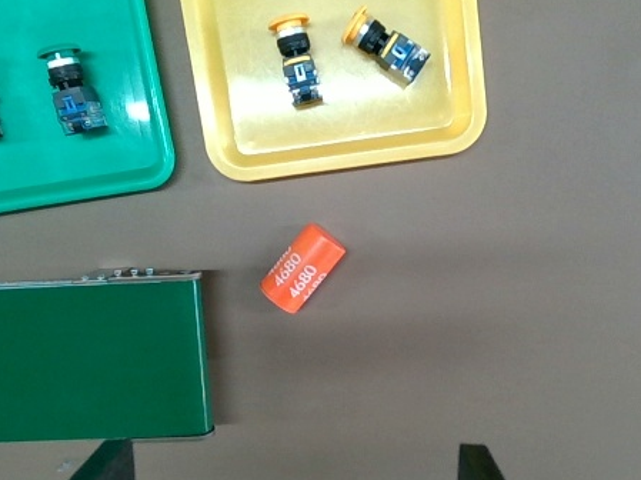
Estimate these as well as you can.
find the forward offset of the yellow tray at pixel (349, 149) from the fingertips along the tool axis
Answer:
around 38.5 cm
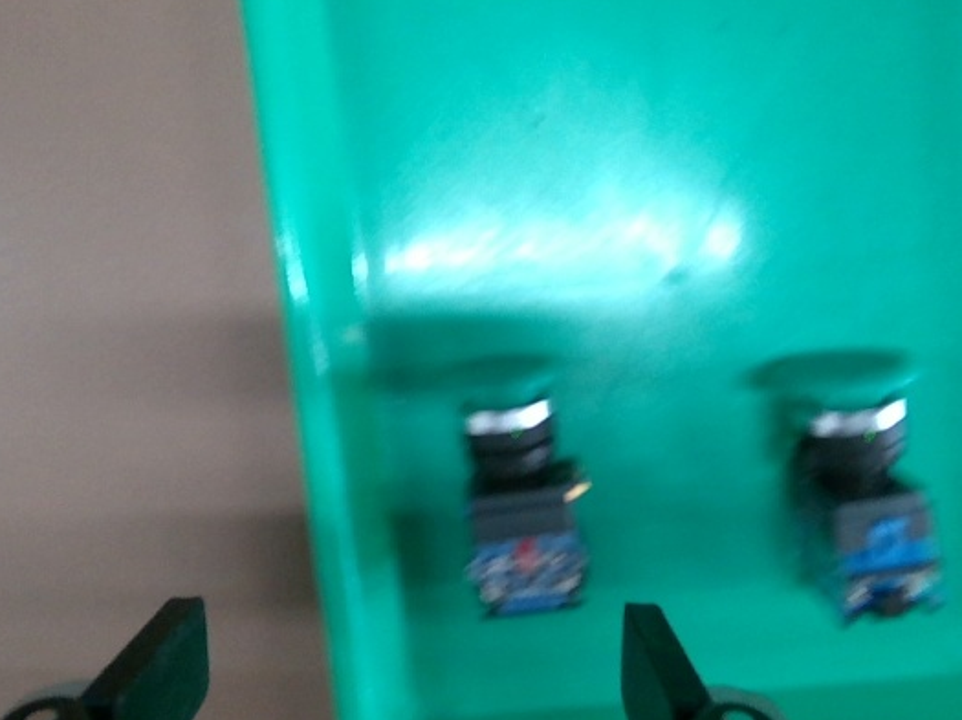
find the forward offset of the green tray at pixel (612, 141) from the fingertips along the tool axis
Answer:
around 8.6 cm
